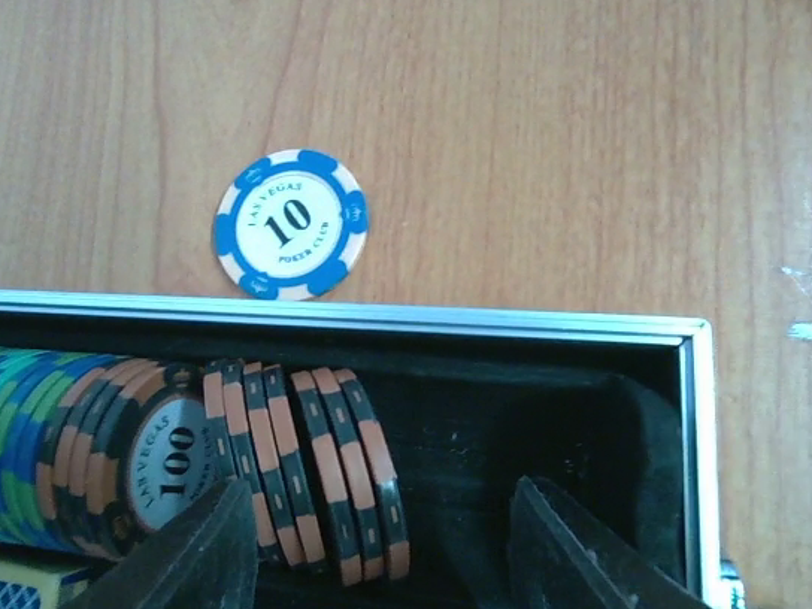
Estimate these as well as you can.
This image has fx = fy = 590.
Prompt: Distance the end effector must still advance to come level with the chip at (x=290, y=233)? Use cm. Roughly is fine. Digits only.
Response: 7

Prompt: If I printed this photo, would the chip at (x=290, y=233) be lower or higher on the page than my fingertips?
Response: higher

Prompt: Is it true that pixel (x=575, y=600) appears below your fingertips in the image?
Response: yes

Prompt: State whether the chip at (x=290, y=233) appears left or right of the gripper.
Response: left

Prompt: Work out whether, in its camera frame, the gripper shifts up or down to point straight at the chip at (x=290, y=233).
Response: up

